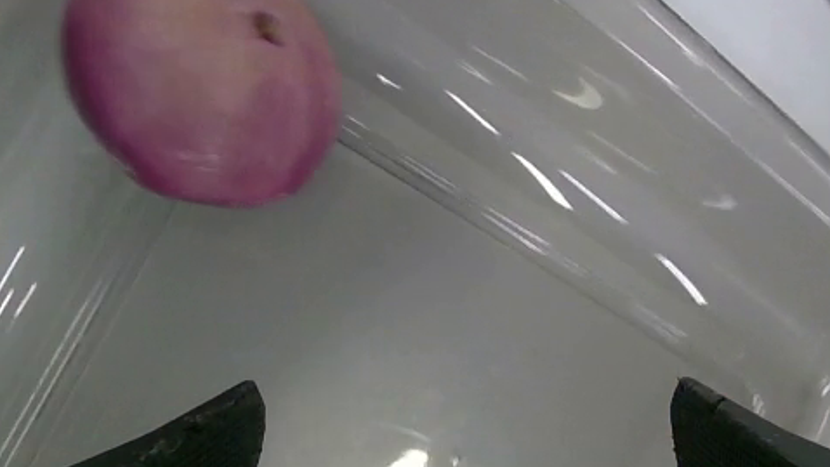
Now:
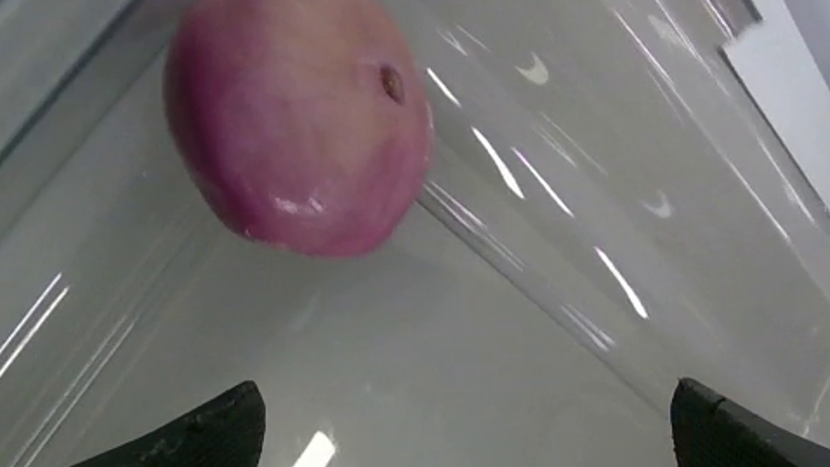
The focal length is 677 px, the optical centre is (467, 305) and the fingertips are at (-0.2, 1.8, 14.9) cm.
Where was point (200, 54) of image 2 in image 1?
[77, 26]
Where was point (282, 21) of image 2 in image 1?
out of view
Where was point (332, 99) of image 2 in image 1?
[202, 49]
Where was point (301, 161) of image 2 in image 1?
[181, 111]
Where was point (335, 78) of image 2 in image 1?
[203, 29]
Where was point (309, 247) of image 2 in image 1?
[219, 195]
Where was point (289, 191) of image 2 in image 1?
[176, 141]
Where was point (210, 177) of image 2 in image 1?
[111, 141]
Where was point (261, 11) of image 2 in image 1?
out of view
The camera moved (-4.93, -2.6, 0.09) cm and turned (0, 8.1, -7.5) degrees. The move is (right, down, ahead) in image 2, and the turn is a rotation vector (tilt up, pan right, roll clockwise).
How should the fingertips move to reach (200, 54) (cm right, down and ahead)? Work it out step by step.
Match in image 1: (77, 26)
Lens distortion: small
Corrected for the turn = (77, 26) rotated by (0, -8.1, 7.5) degrees = (-17, -60)
Disparity in x = -17 − 200 = -217 px
Pixels from centre = -17 − 467 = -484 px
Depth = (focal length × move right − pixels from centre × move ahead) / disparity = (677 × (-4.93) − (-484) × 0.09) / (-217) = (-3337.61 − (-43.56)) / (-217) = -3294.05 / (-217) = 15.2 cm
Right of the camera = (x − centre x) × depth / focal length = (200 − 467) × 15.2 / 677 = -6.0 cm
Down from the camera = (y − centre y) × depth / focal length = (54 − 305) × 15.2 / 677 = -5.6 cm
Offset = (right, down, depth) − fingertips = (-6.0, -5.6, 15.2) − (-0.2, 1.8, 14.9) = (-5.8, -7.4, 0.3) cm
Between the fingers? no
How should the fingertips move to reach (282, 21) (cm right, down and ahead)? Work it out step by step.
Match in image 1: out of view, so can't triangulate
Depth ≈ 15.5 cm
Right of the camera = (x − centre x) × depth / focal length = (282 − 467) × 15.5 / 677 = -4.2 cm
Down from the camera = (y − centre y) × depth / focal length = (21 − 305) × 15.5 / 677 = -6.5 cm
Offset = (right, down, depth) − fingertips = (-4.2, -6.5, 15.5) − (-0.2, 1.8, 14.9) = (-4.0, -8.3, 0.6) cm
Between the fingers? no
